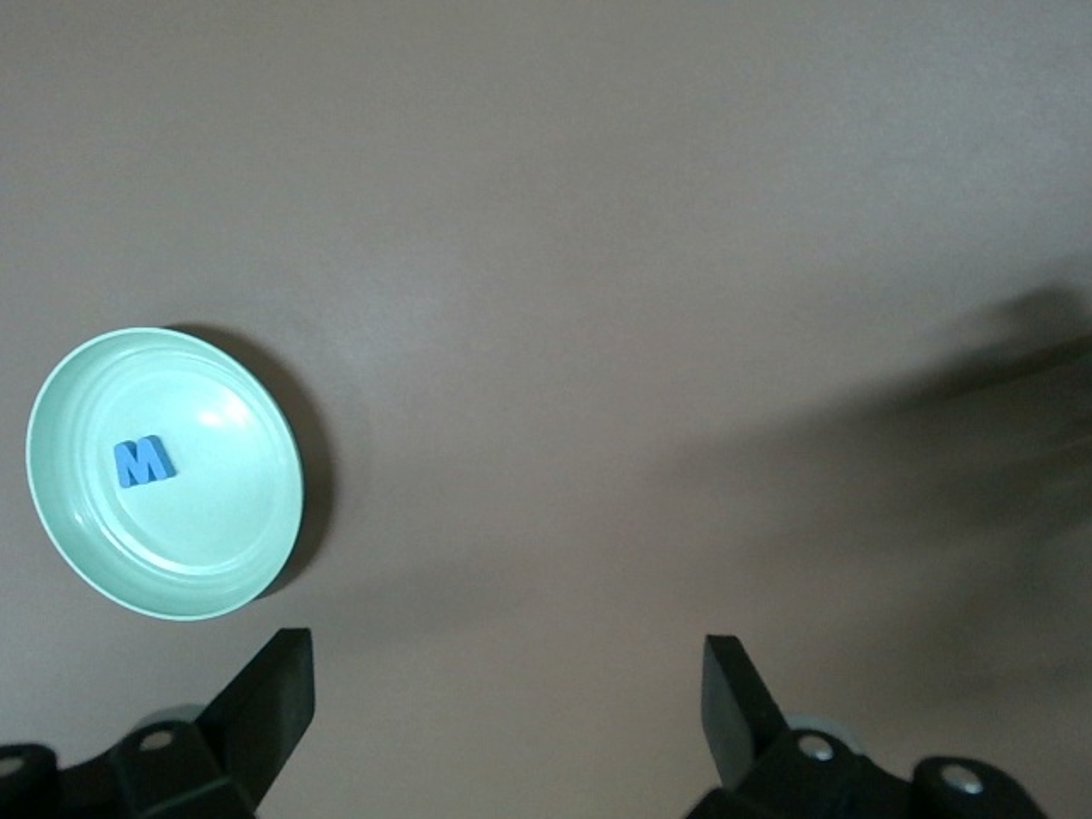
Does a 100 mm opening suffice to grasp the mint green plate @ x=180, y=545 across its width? No
